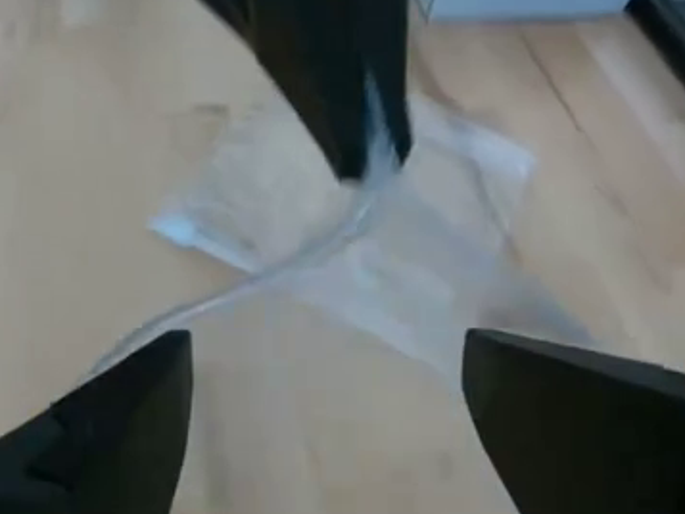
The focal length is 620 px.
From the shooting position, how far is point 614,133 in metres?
0.41

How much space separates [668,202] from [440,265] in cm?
15.6

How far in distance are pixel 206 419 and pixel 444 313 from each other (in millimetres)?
125

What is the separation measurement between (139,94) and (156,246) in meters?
0.10

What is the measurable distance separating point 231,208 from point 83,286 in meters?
0.08

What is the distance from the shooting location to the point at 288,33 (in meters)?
0.10

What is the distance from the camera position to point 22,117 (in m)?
0.32

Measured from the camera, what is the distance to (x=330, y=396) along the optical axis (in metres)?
0.27

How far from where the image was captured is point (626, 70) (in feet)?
1.47

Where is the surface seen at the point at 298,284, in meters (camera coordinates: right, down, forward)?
(-0.022, 0.013, 0.300)

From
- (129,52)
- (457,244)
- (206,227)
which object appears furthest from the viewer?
(129,52)

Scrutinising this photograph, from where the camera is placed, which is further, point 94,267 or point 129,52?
point 129,52

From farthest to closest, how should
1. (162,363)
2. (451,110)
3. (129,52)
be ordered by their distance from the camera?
1. (451,110)
2. (129,52)
3. (162,363)

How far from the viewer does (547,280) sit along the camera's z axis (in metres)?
0.33

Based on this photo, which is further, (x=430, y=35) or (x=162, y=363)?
(x=430, y=35)

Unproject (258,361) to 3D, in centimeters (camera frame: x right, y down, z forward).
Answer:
(-3.8, 4.6, 27.5)

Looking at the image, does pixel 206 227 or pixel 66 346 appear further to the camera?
pixel 206 227

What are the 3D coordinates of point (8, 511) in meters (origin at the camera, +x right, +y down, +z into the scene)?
(-0.024, 0.018, 0.042)

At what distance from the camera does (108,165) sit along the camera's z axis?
0.31m

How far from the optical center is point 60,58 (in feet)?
1.13

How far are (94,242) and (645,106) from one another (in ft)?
1.17

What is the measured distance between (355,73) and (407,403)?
0.687 feet

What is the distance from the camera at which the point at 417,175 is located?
0.35 metres
